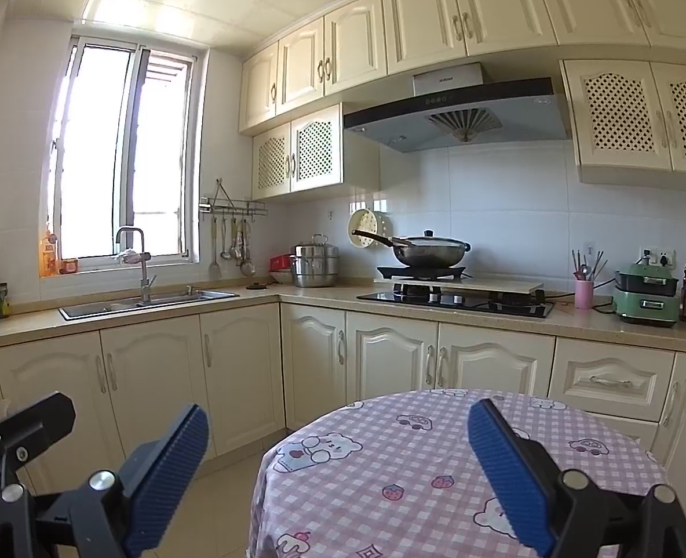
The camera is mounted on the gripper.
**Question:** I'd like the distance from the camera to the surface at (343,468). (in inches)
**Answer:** approx. 17 in

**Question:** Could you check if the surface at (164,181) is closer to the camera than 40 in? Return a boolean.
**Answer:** false

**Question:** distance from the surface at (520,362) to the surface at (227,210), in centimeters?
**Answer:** approx. 177 cm

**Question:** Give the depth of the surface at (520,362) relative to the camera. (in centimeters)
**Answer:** approx. 98 cm

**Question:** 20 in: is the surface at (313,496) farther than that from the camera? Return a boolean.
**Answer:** false

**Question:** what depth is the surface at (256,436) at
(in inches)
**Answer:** approx. 62 in

